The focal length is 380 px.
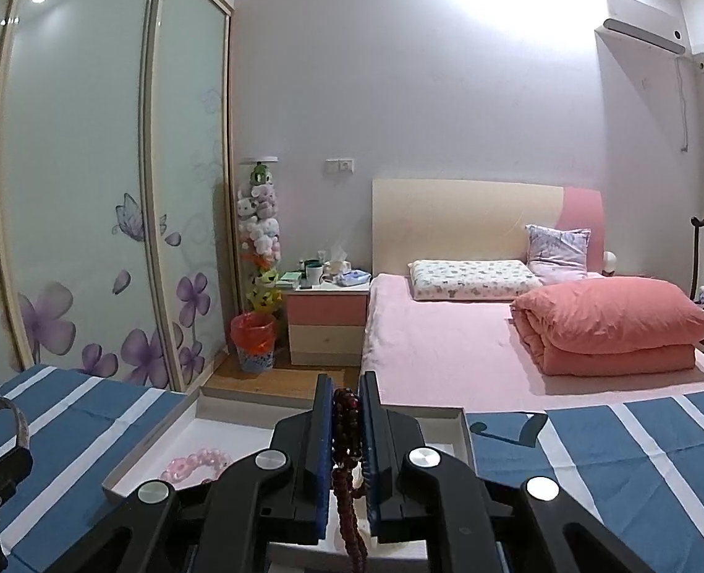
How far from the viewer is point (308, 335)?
81.75 inches

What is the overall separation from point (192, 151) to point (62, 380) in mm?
1580

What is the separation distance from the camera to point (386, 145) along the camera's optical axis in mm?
2120

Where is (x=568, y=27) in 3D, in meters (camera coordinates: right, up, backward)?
(1.435, 1.707, -1.783)

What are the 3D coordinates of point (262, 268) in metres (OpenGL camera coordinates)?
(-0.515, 0.106, -2.172)

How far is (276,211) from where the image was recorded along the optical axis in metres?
2.161

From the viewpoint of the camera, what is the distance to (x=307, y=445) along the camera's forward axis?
0.289 ft

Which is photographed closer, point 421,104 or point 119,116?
point 119,116

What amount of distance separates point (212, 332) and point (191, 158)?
0.967 meters

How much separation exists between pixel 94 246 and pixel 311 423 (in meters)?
1.392

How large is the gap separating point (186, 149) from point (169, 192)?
0.929ft

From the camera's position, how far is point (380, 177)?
2.168 metres

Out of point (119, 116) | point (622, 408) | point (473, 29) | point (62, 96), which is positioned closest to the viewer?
point (622, 408)

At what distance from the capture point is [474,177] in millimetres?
2109

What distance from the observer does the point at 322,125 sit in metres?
2.126

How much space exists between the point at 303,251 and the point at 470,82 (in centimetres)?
145.6

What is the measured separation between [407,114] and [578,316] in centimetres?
154.9

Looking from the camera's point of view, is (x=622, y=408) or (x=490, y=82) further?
(x=490, y=82)

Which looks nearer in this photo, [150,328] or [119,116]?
[119,116]

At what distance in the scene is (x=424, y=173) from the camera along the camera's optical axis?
7.008ft

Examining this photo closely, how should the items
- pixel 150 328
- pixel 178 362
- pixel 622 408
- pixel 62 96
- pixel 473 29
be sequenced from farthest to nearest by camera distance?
pixel 473 29 → pixel 178 362 → pixel 150 328 → pixel 62 96 → pixel 622 408

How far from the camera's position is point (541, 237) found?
1993 millimetres

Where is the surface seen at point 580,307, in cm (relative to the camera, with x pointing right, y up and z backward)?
(72.8, -6.7, -106.3)
